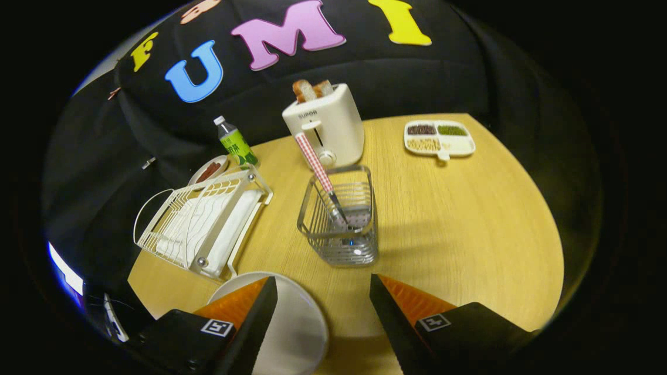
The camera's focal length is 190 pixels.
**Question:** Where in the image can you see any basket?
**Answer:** (342, 225)

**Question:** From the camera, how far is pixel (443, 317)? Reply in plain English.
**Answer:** About 6 cm.

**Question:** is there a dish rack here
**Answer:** Yes.

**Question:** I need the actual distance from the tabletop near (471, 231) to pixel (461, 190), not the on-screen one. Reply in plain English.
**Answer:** I'd say 9 cm.

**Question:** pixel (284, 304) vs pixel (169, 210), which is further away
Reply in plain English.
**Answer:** Looks like pixel (169, 210).

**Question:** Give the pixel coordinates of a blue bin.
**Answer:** I don't see any blue bin in this image.

